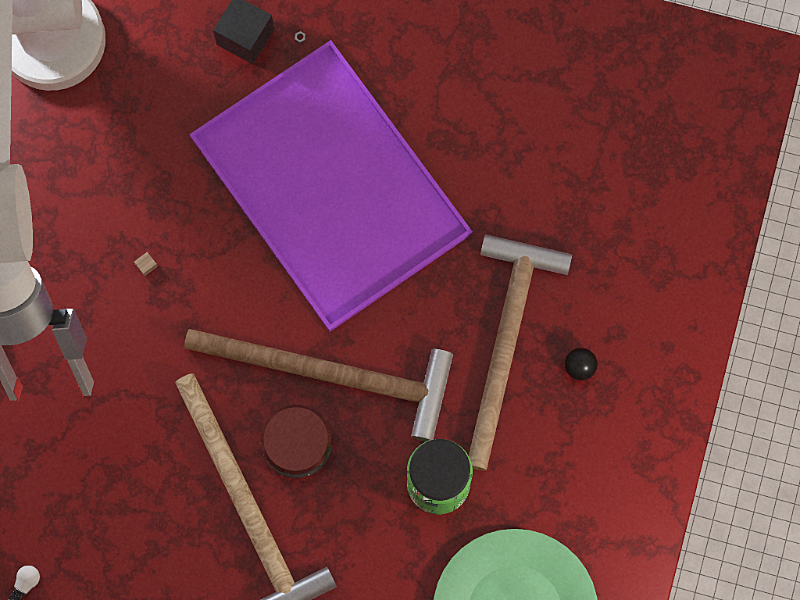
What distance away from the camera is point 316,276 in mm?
2663

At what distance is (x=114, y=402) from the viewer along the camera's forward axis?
2.631 meters

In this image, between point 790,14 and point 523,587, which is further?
point 790,14

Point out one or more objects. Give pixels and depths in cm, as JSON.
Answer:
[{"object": "bulb", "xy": [25, 581], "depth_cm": 255.6}, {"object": "jar", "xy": [439, 476], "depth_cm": 249.1}]

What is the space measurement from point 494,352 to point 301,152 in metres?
0.352

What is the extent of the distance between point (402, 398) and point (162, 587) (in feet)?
1.205

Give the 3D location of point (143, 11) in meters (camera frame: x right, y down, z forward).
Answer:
(-0.327, -0.367, 2.745)

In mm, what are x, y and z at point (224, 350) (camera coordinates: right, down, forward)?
(-213, 61, 2621)

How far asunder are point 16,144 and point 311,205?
37.9 centimetres

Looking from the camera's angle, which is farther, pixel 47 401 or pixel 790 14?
pixel 790 14

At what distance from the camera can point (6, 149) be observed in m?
2.227

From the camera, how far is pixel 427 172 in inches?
105.68

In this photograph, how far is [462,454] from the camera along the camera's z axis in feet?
8.190

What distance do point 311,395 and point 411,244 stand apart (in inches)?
8.87

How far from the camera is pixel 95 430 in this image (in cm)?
262.3

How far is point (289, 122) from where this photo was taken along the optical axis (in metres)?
2.708

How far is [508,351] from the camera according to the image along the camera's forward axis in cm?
261.9

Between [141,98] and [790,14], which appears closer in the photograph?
[141,98]
